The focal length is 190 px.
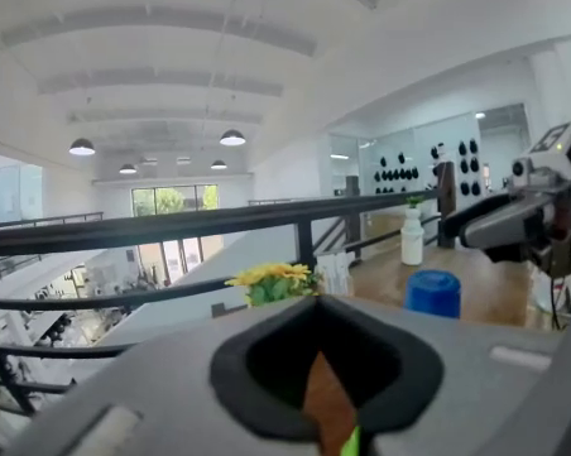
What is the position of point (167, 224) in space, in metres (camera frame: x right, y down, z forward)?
(-0.336, -0.004, 0.511)

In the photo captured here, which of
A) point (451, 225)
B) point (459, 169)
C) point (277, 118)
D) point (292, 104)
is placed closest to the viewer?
point (451, 225)

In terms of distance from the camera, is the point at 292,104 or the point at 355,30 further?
the point at 292,104

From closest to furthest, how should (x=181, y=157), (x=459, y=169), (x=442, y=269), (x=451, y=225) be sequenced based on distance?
(x=451, y=225)
(x=442, y=269)
(x=459, y=169)
(x=181, y=157)

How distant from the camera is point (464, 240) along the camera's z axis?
5.08 inches

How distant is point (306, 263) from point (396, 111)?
360.9 cm

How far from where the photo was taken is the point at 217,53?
2.426 m

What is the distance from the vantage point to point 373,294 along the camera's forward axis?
1.753ft

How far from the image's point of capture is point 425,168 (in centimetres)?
300.4

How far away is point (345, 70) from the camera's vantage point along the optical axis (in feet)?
6.825

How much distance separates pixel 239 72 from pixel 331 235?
3.533 m

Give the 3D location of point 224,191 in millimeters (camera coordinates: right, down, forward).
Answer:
(-1904, -1097, 5750)

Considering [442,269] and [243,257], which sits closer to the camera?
[442,269]

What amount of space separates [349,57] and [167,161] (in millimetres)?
5350

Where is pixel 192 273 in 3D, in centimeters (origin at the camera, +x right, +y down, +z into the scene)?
(-90.9, 45.5, 181.7)

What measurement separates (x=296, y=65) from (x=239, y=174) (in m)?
3.630

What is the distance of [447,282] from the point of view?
125 millimetres

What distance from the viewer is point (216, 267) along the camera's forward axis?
1865mm

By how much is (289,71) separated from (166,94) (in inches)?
104.40

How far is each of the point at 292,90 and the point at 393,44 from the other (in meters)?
2.379

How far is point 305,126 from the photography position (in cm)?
321.0

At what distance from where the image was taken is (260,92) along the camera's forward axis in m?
3.551

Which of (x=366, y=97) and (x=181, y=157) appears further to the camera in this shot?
(x=181, y=157)
